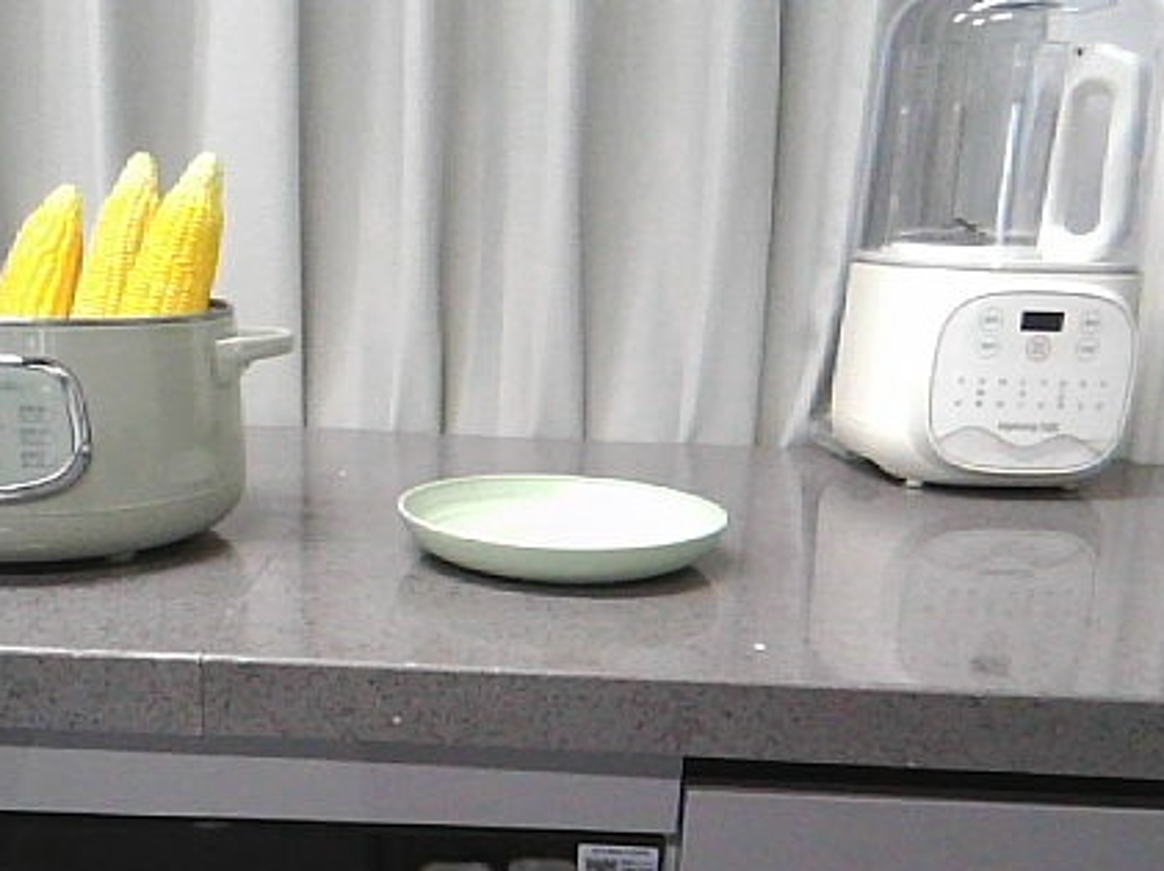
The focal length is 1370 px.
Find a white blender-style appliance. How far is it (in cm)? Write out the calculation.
Position in the image: (985, 366)
Edge pixels: (864, 225), (1137, 250)
Span in the image = sqrt((1137 - 864)^2 + (250 - 225)^2) = 274 px
True span ≈ 21.2 cm
Depth = focal length * true span / span in the image = 1370 * 21.2 / 274 = 106.0 cm
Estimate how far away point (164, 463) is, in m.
0.739
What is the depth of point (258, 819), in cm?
66.2
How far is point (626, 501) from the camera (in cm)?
88.1
